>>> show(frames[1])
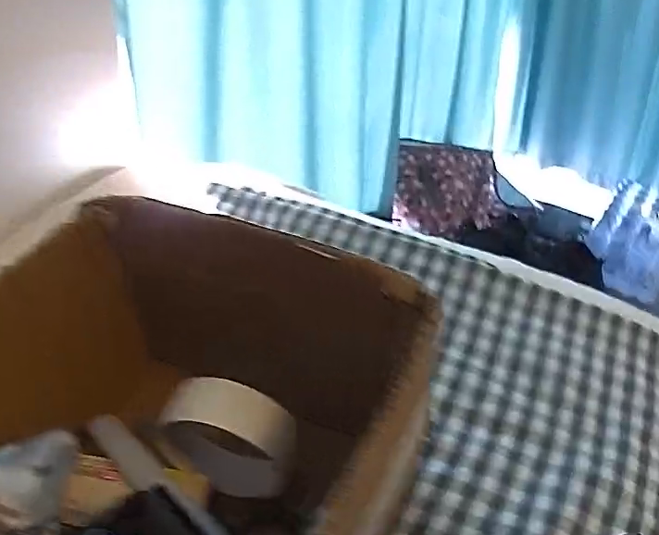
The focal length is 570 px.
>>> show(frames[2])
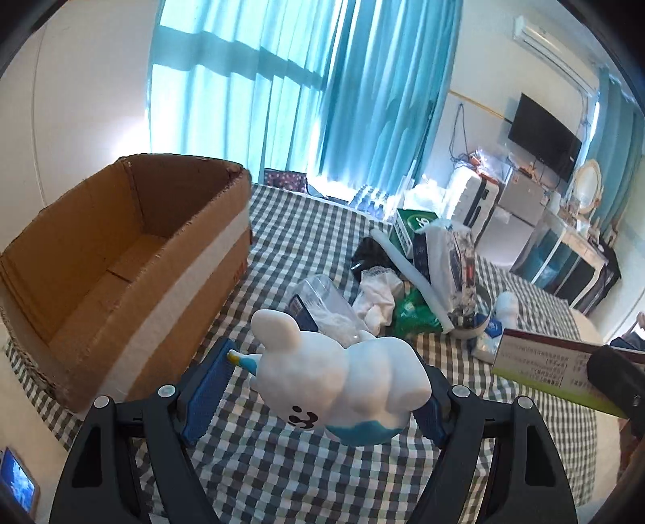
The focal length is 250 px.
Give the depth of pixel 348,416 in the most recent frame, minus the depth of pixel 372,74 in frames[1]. -44.4 inches.
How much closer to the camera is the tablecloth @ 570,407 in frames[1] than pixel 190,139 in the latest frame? 15.1 inches.
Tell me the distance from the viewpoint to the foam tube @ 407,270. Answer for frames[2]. Around 12.0 inches.
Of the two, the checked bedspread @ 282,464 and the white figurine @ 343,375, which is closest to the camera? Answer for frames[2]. The white figurine.
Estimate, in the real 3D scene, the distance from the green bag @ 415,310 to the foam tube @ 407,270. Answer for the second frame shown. Around 2.3 inches.
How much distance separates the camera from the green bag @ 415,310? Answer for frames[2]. Around 10.7 inches.
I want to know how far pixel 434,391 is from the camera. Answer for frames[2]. Around 2.8 inches.
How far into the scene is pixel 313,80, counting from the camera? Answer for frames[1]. Around 40.3 inches.
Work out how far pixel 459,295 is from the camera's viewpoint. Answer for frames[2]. Around 10.1 inches.
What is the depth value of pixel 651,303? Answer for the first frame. Around 57.4 inches.
